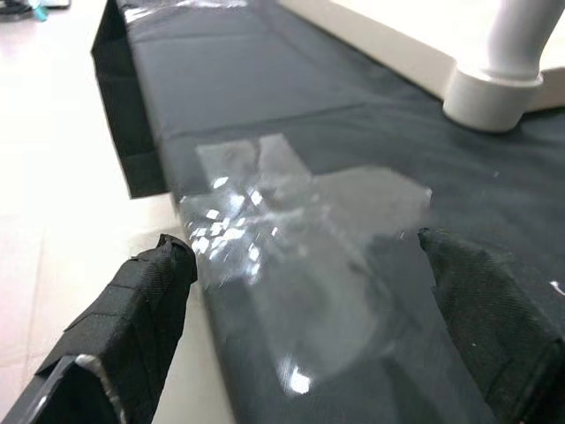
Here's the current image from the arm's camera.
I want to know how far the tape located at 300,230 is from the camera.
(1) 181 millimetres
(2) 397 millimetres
(1)
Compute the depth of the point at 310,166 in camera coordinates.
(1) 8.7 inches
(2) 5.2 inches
(1)
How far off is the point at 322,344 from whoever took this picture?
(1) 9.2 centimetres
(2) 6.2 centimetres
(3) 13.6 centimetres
(3)
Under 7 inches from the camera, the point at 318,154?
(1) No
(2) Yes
(1)
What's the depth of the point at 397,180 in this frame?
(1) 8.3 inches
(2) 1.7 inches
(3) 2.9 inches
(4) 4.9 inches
(1)
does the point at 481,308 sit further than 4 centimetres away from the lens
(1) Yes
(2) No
(1)
